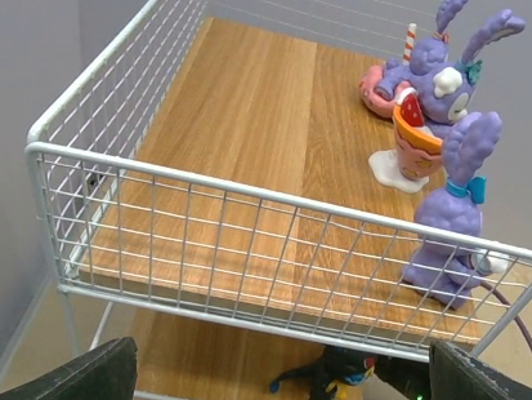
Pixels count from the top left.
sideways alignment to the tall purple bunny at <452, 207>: right: 73 mm
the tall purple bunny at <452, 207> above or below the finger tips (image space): above
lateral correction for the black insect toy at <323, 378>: right
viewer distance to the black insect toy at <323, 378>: 369 mm
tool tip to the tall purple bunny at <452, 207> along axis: 89 mm
